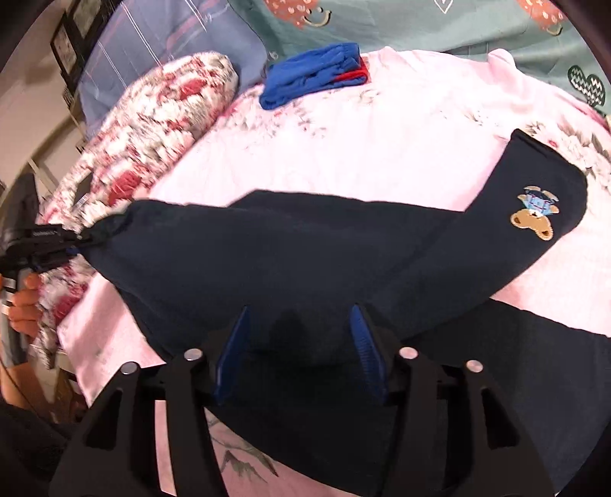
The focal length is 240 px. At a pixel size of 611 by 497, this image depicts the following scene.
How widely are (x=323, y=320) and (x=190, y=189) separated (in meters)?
0.320

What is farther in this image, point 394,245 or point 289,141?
point 289,141

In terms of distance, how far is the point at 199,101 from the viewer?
41.9cm

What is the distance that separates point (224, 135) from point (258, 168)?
181mm

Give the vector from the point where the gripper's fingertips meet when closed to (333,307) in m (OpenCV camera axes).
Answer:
(0.017, -0.001, 0.010)

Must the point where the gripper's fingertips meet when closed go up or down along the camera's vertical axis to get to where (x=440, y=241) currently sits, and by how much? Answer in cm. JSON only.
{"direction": "up", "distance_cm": 4.1}

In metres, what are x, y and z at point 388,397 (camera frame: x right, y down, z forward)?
(0.028, 0.048, 0.061)

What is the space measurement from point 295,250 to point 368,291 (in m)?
0.061

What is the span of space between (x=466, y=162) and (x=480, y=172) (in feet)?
0.067

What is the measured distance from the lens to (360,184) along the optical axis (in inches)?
8.94

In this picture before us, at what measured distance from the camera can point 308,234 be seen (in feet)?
0.585

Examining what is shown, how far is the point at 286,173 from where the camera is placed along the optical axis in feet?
0.902

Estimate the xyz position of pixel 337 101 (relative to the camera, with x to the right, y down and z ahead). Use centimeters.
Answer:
(5.5, -23.8, 32.5)

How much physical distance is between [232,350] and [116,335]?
24.8 cm

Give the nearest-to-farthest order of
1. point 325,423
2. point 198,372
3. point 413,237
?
1. point 198,372
2. point 325,423
3. point 413,237

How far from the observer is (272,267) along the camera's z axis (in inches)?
6.48

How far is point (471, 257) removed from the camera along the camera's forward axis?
0.406 ft

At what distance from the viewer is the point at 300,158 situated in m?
0.281

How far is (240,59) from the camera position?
1.466 ft

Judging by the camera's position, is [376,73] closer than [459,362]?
No

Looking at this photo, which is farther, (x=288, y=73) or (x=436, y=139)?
(x=288, y=73)

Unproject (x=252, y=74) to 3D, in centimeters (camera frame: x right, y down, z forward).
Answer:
(-12.5, -43.4, 45.7)

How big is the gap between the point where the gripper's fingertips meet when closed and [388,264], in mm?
61

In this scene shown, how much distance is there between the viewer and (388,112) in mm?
272

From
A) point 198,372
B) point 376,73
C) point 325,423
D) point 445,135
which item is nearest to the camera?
point 198,372

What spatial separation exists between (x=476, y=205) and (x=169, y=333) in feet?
0.872

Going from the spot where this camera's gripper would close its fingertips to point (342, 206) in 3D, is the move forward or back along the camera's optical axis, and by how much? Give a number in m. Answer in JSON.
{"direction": "forward", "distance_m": 0.063}
